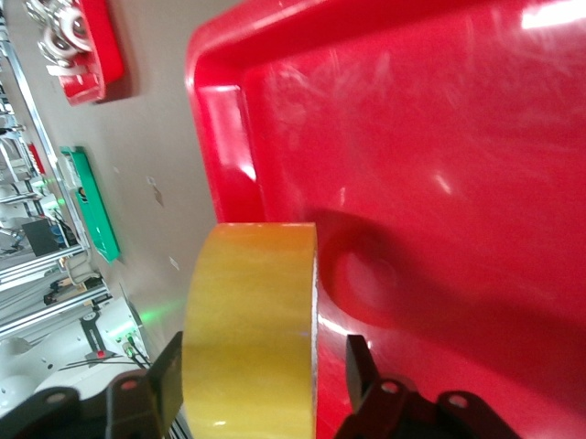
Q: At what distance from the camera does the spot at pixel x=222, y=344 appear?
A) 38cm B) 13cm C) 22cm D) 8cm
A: B
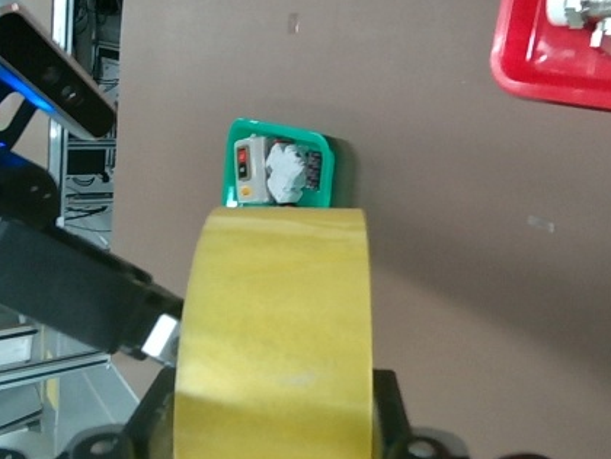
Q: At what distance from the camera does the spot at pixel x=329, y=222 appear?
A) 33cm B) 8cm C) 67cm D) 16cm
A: D
